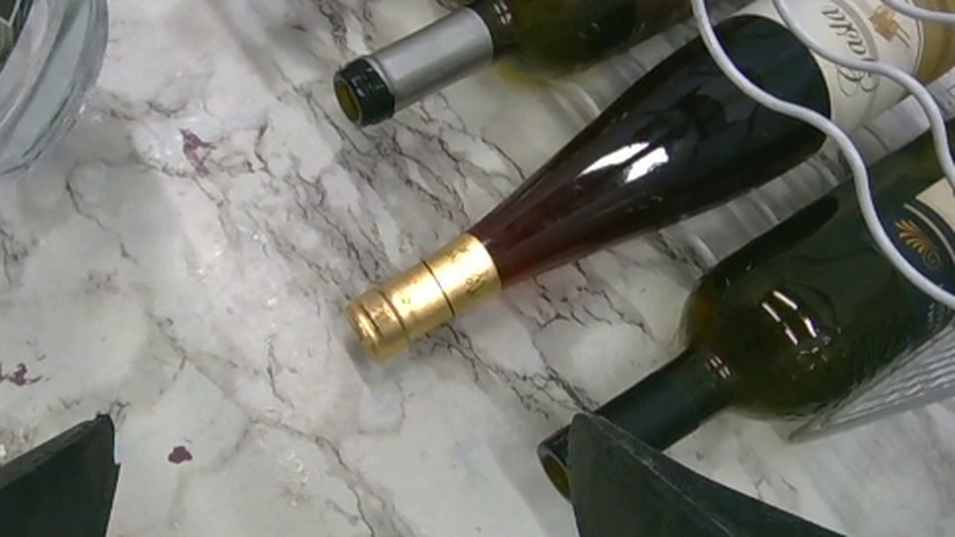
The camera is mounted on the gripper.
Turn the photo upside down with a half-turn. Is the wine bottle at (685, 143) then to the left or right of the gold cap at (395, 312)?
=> left
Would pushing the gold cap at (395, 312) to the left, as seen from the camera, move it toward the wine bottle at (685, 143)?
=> no
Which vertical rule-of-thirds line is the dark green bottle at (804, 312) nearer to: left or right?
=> right
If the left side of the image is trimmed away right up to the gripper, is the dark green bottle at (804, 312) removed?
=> no
